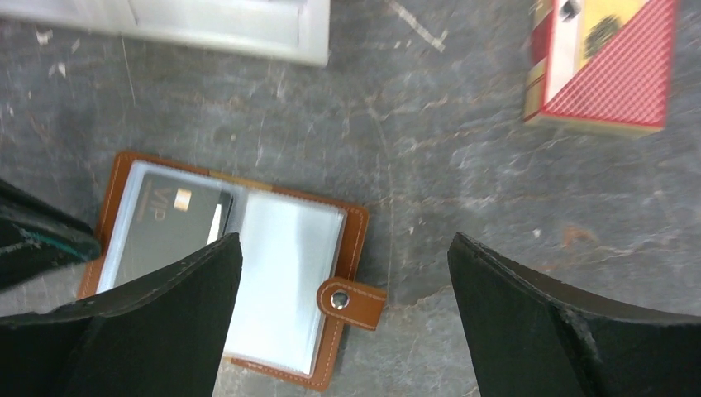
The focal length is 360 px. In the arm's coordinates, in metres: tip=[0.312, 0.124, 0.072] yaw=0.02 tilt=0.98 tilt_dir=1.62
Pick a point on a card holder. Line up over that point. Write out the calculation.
Card holder: pixel (349, 301)
Going straight down, the gripper lands at: (350, 237)
Error right in the picture: about -0.001 m
Error up in the picture: about -0.034 m
Picture right, in the arm's axes = (cos(yaw), sin(yaw)) = (cos(0.02), sin(0.02)) = (1.000, 0.020)
Picture up, in the arm's axes = (-sin(yaw), cos(yaw)) = (-0.020, 1.000)
Move = error right * picture right + error up * picture up = -0.001 * (1.000, 0.020) + (-0.034) * (-0.020, 1.000) = (0.000, -0.034) m
Goal = tip + move = (0.312, 0.124) + (0.000, -0.034) = (0.312, 0.090) m
Distance to move = sqrt(0.000^2 + (-0.034)^2) = 0.034 m
Lined up already (within 0.02 m)? 0.034 >= 0.02, so no
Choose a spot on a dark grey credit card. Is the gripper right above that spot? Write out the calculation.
Dark grey credit card: pixel (181, 212)
Going straight down, the gripper lands at: (350, 237)
Error right in the picture: about -0.100 m
Error up in the picture: about 0.014 m
Picture right, in the arm's axes = (cos(yaw), sin(yaw)) = (cos(0.02), sin(0.02)) = (1.000, 0.020)
Picture up, in the arm's axes = (-sin(yaw), cos(yaw)) = (-0.020, 1.000)
Move = error right * picture right + error up * picture up = -0.100 * (1.000, 0.020) + 0.014 * (-0.020, 1.000) = (-0.100, 0.012) m
Goal = tip + move = (0.312, 0.124) + (-0.100, 0.012) = (0.212, 0.136) m
Distance to move = sqrt((-0.100)^2 + 0.012^2) = 0.101 m
Lined up (within 0.02 m)? 0.101 >= 0.02, so no
